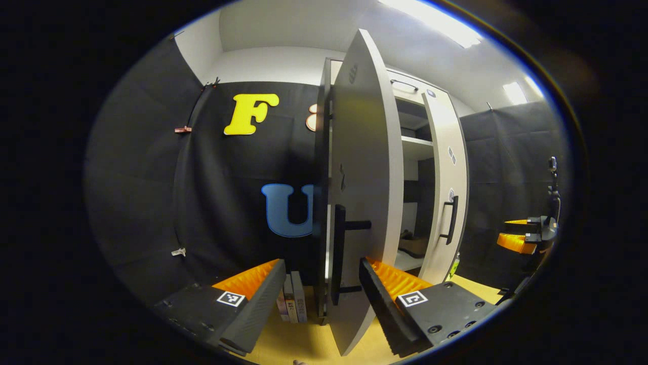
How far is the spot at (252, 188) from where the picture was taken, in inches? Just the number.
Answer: 32.5
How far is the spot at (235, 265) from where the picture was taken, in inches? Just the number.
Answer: 29.6
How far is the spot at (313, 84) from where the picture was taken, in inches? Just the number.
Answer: 37.8
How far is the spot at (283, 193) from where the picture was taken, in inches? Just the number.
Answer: 34.5
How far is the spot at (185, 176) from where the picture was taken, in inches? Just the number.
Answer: 26.4
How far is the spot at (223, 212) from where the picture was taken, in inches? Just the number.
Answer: 29.8
